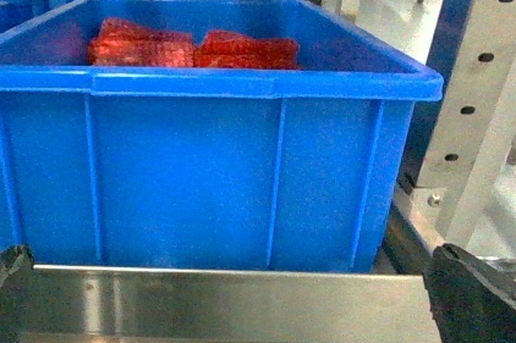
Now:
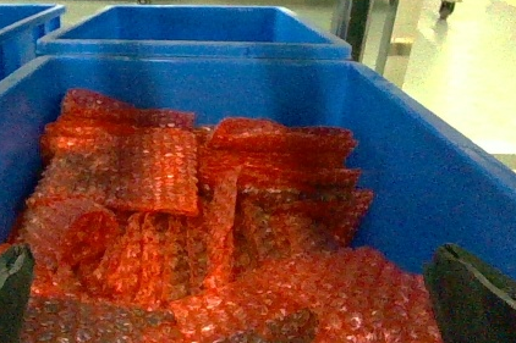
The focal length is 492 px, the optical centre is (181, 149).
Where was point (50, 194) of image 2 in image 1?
hidden
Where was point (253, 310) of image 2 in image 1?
hidden
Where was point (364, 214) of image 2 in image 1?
hidden
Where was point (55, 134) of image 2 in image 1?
[97, 45]
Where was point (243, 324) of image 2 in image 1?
hidden
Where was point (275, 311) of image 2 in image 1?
hidden
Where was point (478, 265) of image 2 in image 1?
on the gripper
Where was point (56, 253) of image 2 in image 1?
hidden
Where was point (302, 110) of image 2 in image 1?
[267, 35]
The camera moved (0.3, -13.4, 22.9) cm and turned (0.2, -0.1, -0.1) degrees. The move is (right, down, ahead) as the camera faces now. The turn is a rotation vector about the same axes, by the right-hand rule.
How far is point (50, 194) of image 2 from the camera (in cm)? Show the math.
Match in image 1: hidden, so can't triangulate
Depth by eye ≈ 40.7 cm
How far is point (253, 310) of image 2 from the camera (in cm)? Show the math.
Match in image 1: hidden, so can't triangulate
Depth by eye ≈ 27.1 cm
